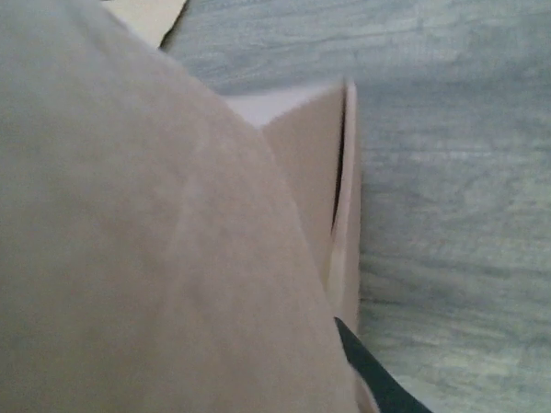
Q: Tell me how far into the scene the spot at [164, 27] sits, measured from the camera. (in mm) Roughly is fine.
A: around 402 mm
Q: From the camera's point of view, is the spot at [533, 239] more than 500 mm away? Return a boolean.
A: false
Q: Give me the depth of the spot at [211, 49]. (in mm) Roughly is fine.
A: around 370 mm
